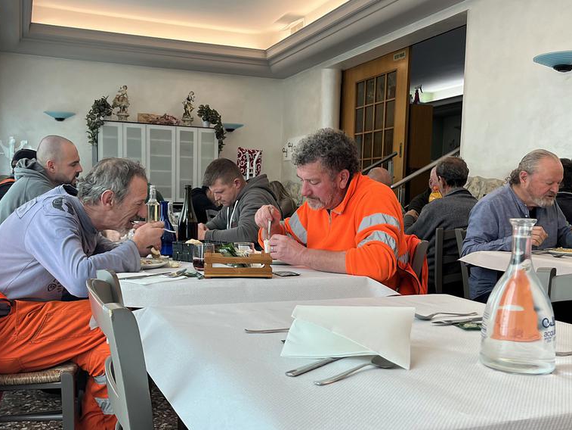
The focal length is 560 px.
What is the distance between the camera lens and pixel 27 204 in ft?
6.46

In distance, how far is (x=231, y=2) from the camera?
753cm

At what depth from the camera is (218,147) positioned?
29.8ft

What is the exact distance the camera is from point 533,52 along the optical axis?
16.4 feet

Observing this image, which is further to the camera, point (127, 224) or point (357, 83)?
point (357, 83)

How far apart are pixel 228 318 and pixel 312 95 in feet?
26.2

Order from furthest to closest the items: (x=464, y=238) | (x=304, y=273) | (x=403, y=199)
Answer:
1. (x=403, y=199)
2. (x=464, y=238)
3. (x=304, y=273)

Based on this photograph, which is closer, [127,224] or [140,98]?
[127,224]

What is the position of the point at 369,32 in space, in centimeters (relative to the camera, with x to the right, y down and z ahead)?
(103, -223, 686)

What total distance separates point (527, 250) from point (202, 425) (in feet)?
1.81

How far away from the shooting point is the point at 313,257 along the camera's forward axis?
7.16 feet

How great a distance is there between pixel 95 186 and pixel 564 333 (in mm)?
1644

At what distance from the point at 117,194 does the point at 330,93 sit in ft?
22.2

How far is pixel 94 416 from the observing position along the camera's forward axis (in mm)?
1845

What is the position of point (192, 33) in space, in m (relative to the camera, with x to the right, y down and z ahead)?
(-1.47, -2.84, 8.74)

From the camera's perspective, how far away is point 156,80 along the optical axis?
9.13 metres

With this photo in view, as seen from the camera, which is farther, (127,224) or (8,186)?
(8,186)

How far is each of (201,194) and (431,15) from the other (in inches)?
126

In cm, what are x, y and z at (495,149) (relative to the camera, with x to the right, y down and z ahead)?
(200, -62, 536)

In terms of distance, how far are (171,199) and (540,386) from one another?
829cm

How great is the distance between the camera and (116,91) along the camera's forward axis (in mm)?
8939

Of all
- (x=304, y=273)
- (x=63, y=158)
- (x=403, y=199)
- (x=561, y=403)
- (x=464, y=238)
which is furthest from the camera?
(x=403, y=199)

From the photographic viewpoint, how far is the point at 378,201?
230cm
